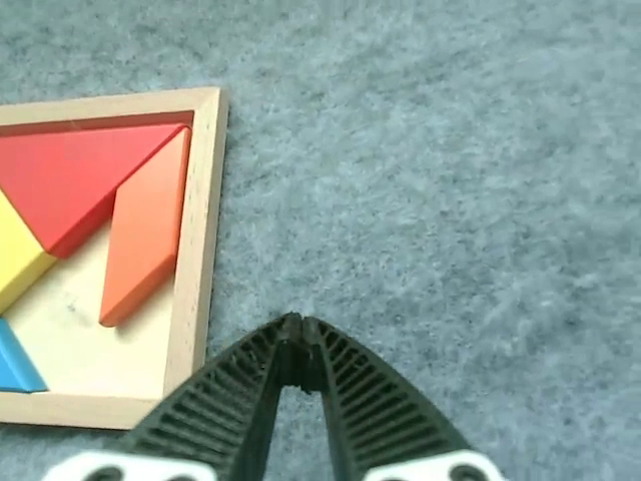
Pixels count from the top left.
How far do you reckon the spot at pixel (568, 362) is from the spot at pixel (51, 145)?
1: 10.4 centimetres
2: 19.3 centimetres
2
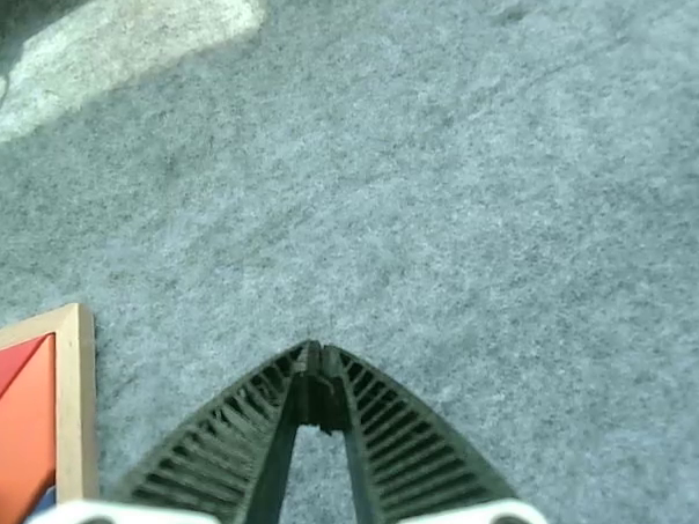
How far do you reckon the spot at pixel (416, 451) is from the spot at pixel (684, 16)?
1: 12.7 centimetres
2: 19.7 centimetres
2
